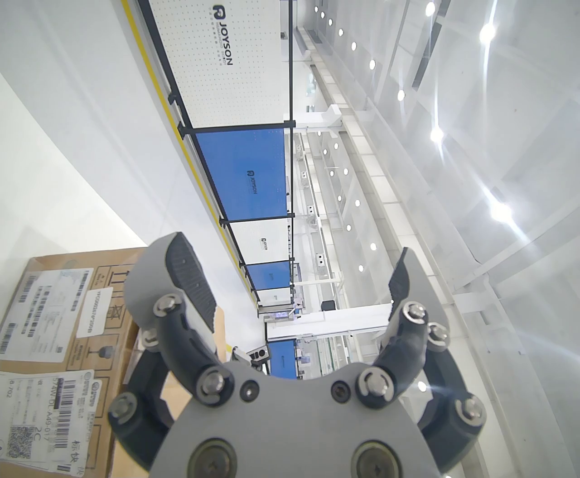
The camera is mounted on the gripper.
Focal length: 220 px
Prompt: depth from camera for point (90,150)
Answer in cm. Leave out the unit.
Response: 106.4

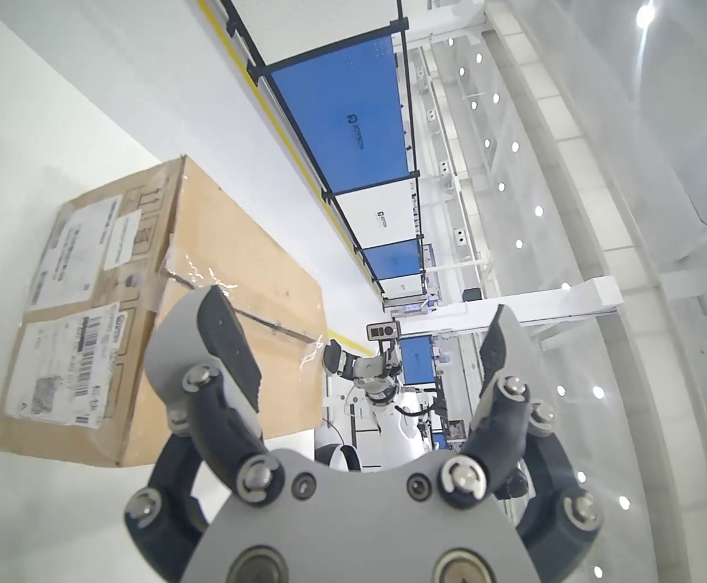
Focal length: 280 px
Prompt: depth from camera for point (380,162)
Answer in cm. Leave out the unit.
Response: 291.8

